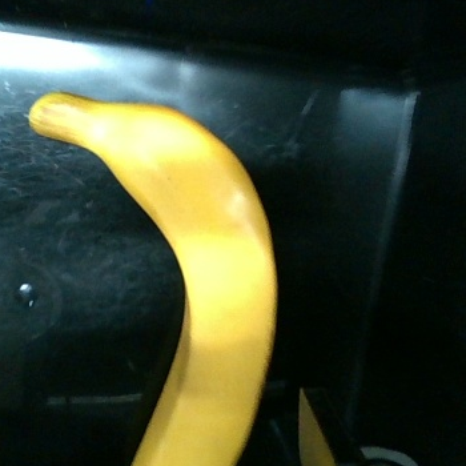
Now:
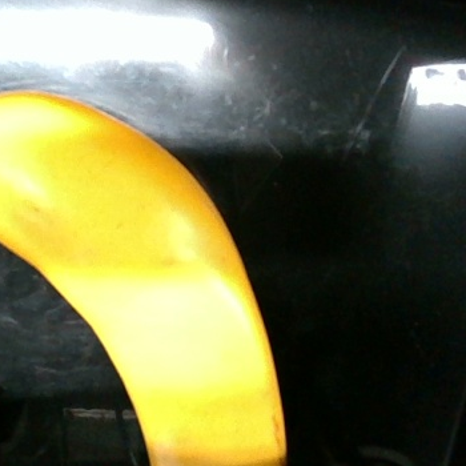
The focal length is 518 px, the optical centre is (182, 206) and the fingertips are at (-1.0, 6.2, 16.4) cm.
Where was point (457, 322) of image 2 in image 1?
[359, 265]
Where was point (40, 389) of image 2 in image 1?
[87, 324]
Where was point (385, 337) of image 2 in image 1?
[314, 277]
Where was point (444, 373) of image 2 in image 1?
[354, 299]
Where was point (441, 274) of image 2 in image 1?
[348, 234]
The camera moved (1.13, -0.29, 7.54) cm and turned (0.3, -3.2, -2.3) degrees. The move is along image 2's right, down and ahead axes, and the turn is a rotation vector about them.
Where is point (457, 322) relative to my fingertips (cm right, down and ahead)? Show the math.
Same point in image 1: (359, 265)
Lens distortion: small
Without the rotation = (359, 265) rotated by (-0.3, 3.2, 2.3) degrees = (389, 277)
Disparity in x = 389 - 457 = -68 px
Pixels from centre = 389 - 182 = 207 px
Depth = (focal length * move right - pixels from centre * move ahead) / disparity = (518 * 1.13 - 207 * 7.54) / (-68) = (585.34 - 1560.78) / (-68) = -975.44 / (-68) = 14.3 cm
Right of the camera = (x - centre x) * depth / focal length = (457 - 182) * 14.3 / 518 = 7.6 cm
Down from the camera = (y - centre y) * depth / focal length = (322 - 206) * 14.3 / 518 = 3.2 cm
From the fingertips = (right, down, depth) - fingertips = (7.6, 3.2, 14.3) - (-1.0, 6.2, 16.4) = (8.6, -3.0, -2.1) cm
Between the fingers? no
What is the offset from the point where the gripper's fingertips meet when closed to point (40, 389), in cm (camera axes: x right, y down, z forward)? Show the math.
Same point in image 1: (87, 324)
Lens distortion: small
Without the rotation = (87, 324) rotated by (-0.3, 3.2, 2.3) degrees = (112, 322)
Disparity in x = 112 - 40 = 72 px
Pixels from centre = 112 - 182 = -70 px
Depth = (focal length * move right - pixels from centre * move ahead) / disparity = (518 * 1.13 - (-70) * 7.54) / 72 = (585.34 - (-527.8)) / 72 = 1113.14 / 72 = 15.5 cm
Right of the camera = (x - centre x) * depth / focal length = (40 - 182) * 15.5 / 518 = -4.2 cm
Down from the camera = (y - centre y) * depth / focal length = (389 - 206) * 15.5 / 518 = 5.5 cm
From the fingertips = (right, down, depth) - fingertips = (-4.2, 5.5, 15.5) - (-1.0, 6.2, 16.4) = (-3.2, -0.7, -0.9) cm
Between the fingers? maybe
